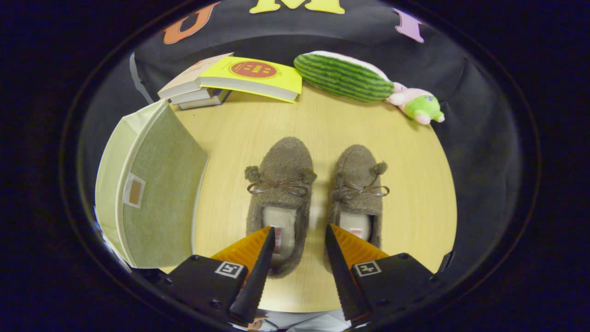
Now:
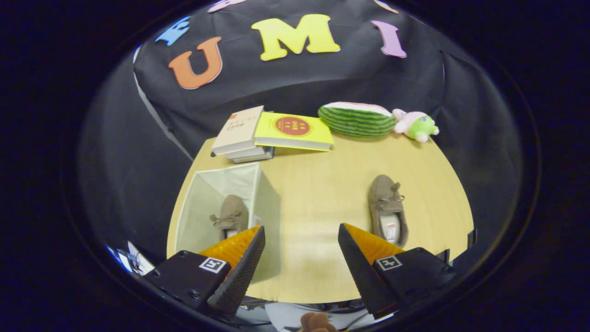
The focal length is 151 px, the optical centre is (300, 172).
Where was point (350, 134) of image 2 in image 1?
[328, 89]
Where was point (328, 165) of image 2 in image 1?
[285, 120]
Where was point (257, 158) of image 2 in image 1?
[204, 104]
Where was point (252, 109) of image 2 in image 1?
[219, 56]
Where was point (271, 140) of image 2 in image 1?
[219, 81]
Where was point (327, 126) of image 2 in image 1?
[301, 76]
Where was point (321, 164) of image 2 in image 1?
[276, 117]
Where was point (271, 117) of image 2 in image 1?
[233, 60]
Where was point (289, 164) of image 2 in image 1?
[236, 115]
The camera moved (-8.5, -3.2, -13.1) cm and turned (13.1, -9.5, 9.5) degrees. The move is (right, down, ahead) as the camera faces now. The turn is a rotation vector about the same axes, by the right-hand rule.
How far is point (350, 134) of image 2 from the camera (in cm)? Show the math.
Same point in image 1: (328, 89)
Lens distortion: too large to triangulate
Depth ≈ 52.2 cm
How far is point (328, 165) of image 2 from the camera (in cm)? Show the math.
Same point in image 1: (285, 120)
Lens distortion: too large to triangulate
Depth ≈ 48.3 cm
